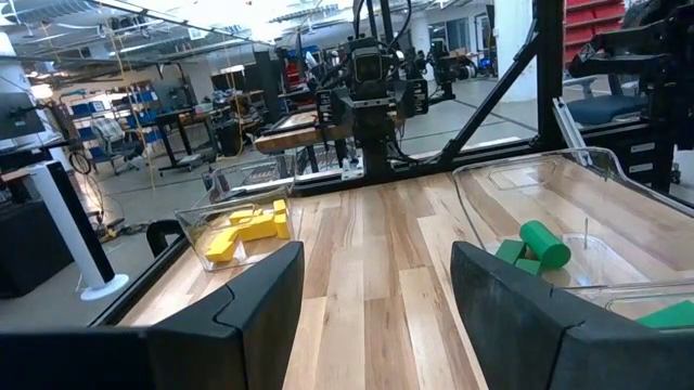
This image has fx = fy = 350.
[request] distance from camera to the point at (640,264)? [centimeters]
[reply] About 35.6 centimeters
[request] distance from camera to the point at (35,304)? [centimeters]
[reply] About 242.2 centimeters
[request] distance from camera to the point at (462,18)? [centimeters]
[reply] About 433.7 centimeters
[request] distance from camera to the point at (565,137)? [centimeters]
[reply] About 67.1 centimeters
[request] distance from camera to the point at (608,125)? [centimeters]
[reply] About 73.4 centimeters
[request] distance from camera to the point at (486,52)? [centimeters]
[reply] About 445.5 centimeters
